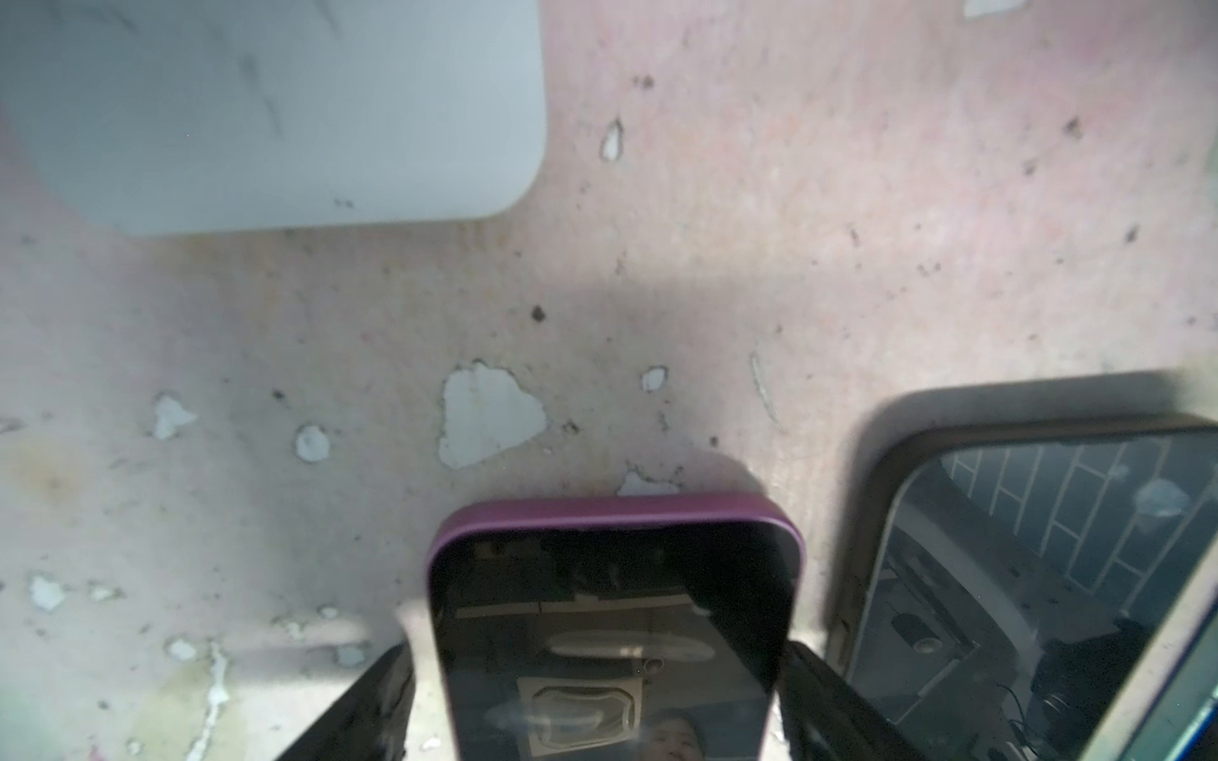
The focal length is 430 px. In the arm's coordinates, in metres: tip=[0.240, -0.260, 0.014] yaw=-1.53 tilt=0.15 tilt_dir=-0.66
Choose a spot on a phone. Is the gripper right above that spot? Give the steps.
Phone: pixel (611, 611)
Going straight down, the gripper lands at: (595, 649)
Error right in the picture ≈ 0.003 m
Error up in the picture ≈ 0.018 m
Picture right, in the arm's axes = (cos(yaw), sin(yaw)) = (cos(-1.53), sin(-1.53)) = (0.041, -0.999)
Picture up, in the arm's axes = (-sin(yaw), cos(yaw)) = (0.999, 0.041)
Move = error right × picture right + error up × picture up = 0.003 × (0.041, -0.999) + 0.018 × (0.999, 0.041) = (0.018, -0.002) m
Target = tip + move = (0.240, -0.260) + (0.018, -0.002) = (0.258, -0.262) m
Distance to move = √(0.018² + (-0.002)²) = 0.018 m
Lined up (within 0.02 m)? 0.018 < 0.02, so yes
